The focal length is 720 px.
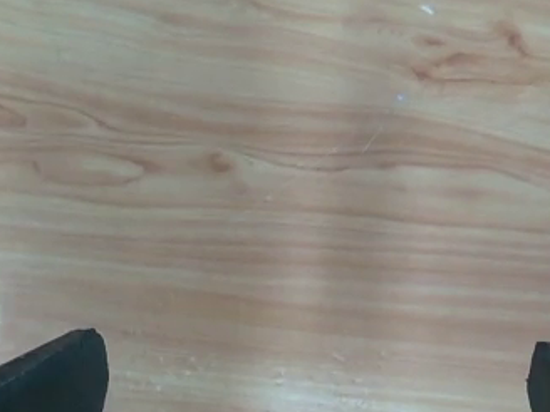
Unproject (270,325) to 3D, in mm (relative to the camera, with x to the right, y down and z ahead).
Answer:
(-1, 51, 306)

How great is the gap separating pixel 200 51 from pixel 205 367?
5.25 inches

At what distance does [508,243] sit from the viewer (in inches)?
12.28

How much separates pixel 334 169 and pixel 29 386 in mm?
210

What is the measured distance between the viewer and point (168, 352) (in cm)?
30.3

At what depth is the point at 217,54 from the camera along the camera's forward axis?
1.025 feet

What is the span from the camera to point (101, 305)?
304 mm

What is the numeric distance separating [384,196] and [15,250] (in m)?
0.155

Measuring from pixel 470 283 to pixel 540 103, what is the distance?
3.44 inches

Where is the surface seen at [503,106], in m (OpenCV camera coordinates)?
(0.102, -0.044, 0.316)

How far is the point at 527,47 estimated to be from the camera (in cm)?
31.8

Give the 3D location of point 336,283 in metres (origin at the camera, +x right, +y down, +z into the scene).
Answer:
(0.027, 0.034, 0.308)

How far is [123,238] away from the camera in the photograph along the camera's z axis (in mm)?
306

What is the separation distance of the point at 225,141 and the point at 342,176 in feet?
0.170

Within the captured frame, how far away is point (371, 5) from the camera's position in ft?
1.038

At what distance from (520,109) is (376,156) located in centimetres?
6.9

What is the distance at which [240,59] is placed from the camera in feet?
1.026

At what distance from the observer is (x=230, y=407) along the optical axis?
0.303 meters
